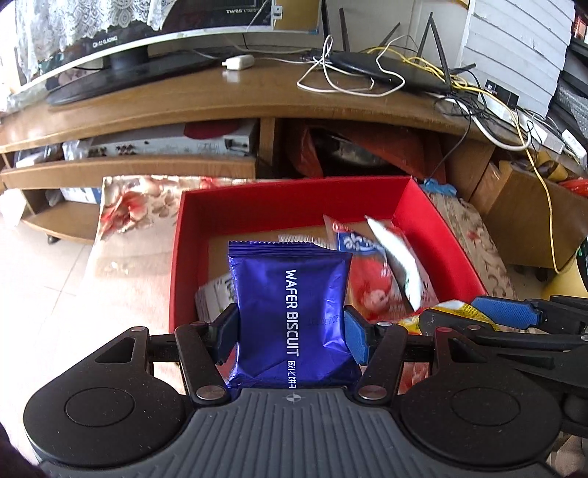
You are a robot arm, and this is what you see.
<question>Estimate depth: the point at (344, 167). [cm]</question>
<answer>48.3</answer>
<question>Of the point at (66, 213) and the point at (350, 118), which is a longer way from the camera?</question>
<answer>point at (66, 213)</answer>
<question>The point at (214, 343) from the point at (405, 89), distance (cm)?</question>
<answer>50.2</answer>
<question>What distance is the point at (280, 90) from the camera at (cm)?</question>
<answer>34.5</answer>
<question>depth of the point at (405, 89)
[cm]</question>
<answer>40.7</answer>
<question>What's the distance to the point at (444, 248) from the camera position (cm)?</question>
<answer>27.4</answer>
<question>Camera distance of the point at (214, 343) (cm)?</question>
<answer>9.9</answer>
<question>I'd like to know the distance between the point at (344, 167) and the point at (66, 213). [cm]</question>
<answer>69.3</answer>
